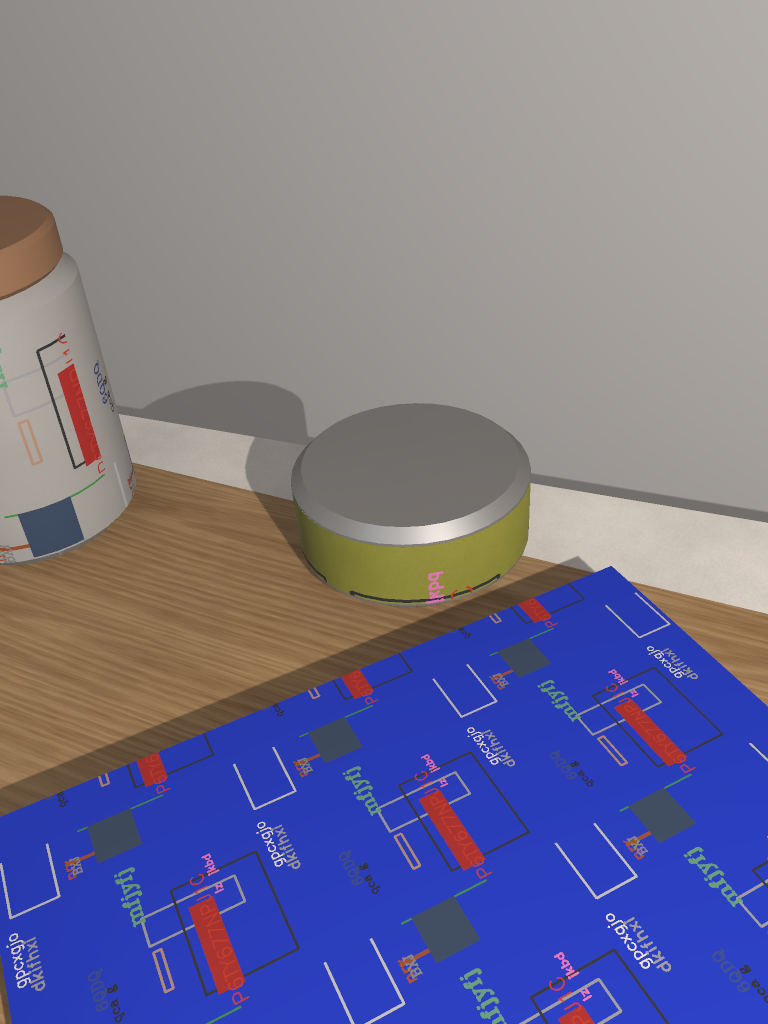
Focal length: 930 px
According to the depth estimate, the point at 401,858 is 9.1 in from the camera.
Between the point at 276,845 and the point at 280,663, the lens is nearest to the point at 276,845.
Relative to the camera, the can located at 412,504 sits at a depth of 12.1 in.
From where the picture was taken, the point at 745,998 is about 7.8 in away.
